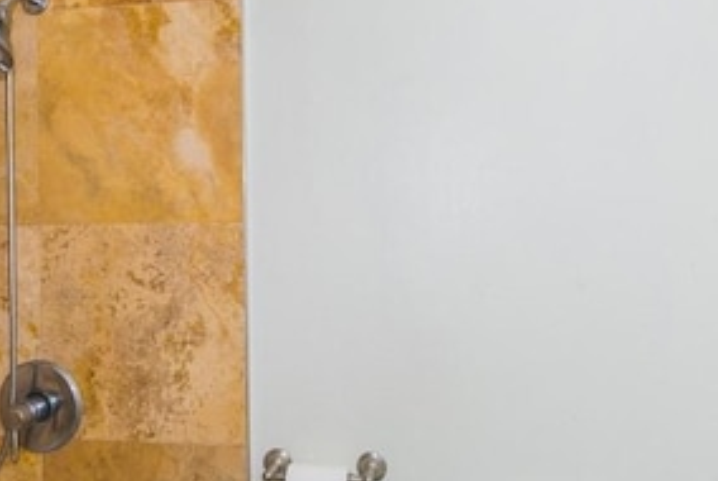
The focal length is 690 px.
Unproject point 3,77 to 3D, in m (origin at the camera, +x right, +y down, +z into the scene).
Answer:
(-0.79, -0.36, 1.47)

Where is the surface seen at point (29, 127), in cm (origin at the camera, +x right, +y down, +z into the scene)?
(-73, -25, 147)

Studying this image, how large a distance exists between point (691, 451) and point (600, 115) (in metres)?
0.66

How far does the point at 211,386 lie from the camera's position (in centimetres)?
145

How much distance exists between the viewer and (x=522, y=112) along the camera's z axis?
1.39 metres

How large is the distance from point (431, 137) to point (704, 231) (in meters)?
0.54

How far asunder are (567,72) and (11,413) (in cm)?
132

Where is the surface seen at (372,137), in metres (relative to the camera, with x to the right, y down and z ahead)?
(0.02, -0.21, 1.42)

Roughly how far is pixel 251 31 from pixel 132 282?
59 cm

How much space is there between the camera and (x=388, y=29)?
4.64 ft

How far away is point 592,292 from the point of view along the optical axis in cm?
139

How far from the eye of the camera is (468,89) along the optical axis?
140cm

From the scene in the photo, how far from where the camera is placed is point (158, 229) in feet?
4.75

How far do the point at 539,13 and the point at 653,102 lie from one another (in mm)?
276

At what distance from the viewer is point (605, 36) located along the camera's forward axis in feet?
4.49

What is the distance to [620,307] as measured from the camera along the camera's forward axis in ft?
4.53

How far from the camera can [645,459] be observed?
1.39 meters

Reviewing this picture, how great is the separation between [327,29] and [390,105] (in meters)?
0.21
